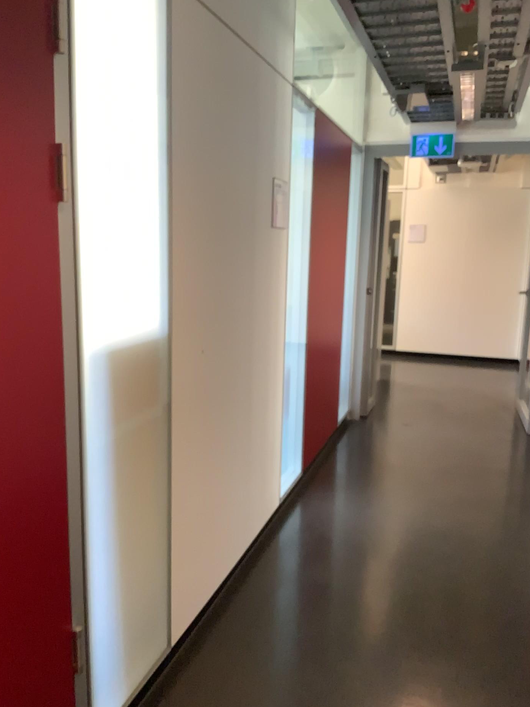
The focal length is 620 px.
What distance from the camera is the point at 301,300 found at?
3.44m

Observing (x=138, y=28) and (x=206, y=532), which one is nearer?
(x=138, y=28)

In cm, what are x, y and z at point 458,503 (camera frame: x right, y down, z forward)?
(109, 84, 346)

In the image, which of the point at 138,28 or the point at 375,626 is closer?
the point at 138,28

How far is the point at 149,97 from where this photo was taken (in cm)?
170

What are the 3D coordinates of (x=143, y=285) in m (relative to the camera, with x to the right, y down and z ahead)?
(-0.35, -0.19, 1.76)

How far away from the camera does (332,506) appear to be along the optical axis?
11.1 feet

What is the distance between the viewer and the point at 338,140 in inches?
147

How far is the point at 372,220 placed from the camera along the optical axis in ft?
16.4

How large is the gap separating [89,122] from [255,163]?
3.91 feet

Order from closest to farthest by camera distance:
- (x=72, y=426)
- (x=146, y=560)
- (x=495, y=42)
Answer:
1. (x=72, y=426)
2. (x=146, y=560)
3. (x=495, y=42)

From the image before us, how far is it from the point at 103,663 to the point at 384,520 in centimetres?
189

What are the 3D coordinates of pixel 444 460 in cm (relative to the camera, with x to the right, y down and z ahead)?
(121, 72, 414)

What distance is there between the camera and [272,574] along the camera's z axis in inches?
106

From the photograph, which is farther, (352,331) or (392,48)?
(352,331)

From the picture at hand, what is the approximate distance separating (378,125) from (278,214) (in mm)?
2275

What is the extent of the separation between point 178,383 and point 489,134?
3327 millimetres

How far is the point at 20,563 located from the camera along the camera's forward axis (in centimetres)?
131

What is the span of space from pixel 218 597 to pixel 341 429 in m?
2.54

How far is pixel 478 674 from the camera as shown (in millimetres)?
2091

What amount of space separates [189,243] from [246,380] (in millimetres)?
826

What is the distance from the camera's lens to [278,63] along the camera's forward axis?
2.72 metres

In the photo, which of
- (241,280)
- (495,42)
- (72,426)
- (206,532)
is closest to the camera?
(72,426)
